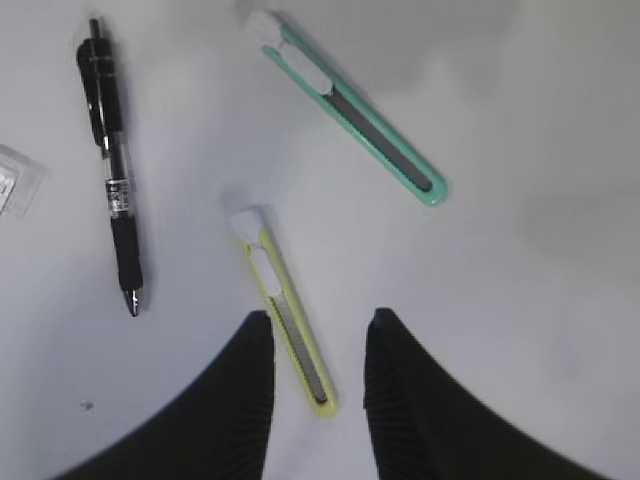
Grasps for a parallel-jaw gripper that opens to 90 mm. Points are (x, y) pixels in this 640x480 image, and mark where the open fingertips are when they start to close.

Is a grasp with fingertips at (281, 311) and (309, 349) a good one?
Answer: No

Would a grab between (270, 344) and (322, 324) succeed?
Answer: Yes

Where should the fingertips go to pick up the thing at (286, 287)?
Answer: [[258, 337], [324, 307]]

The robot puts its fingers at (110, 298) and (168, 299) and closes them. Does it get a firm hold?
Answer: No

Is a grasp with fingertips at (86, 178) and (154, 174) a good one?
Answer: Yes

